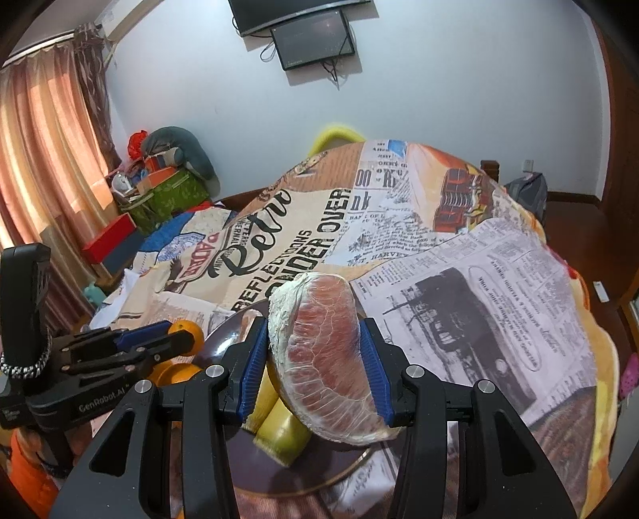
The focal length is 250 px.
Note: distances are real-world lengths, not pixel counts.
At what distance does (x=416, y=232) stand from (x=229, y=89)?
1484 mm

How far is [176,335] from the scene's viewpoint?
0.530 ft

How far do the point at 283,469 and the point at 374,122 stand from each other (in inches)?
57.58

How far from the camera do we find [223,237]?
0.44 m

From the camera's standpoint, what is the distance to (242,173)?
155.8 centimetres

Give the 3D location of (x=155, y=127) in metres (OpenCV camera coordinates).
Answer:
(-1.193, -1.048, 1.386)

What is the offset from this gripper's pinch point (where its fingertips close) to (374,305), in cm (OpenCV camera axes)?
(5.8, 0.2, 10.2)

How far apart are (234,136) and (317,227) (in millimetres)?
1323

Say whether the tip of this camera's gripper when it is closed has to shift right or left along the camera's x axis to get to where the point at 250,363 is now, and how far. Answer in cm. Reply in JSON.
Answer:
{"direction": "left", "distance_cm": 2.3}

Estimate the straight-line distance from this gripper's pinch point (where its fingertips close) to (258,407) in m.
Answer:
0.08

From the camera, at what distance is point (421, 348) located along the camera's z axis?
0.18 meters

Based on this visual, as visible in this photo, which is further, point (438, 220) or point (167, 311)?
point (438, 220)

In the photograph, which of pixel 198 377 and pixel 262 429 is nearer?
pixel 198 377

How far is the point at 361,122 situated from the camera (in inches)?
47.27

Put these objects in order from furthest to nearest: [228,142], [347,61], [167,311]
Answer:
[228,142] → [347,61] → [167,311]

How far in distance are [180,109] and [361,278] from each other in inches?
69.85

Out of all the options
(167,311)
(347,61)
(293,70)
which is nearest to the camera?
(167,311)

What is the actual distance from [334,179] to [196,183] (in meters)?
1.40

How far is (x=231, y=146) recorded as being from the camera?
1.44m

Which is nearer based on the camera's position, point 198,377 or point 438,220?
point 198,377

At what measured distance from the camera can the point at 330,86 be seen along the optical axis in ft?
3.58

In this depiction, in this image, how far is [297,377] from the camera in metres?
0.10

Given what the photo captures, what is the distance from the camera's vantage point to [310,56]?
3.054 ft

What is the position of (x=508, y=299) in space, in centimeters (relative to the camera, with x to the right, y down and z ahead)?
(20.1, 3.5, 19.3)

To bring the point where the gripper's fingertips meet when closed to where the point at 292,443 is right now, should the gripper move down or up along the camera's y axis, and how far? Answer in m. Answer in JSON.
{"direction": "down", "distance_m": 0.078}

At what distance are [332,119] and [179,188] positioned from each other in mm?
1051

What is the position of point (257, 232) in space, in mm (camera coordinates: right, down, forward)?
(-104, -62, 460)
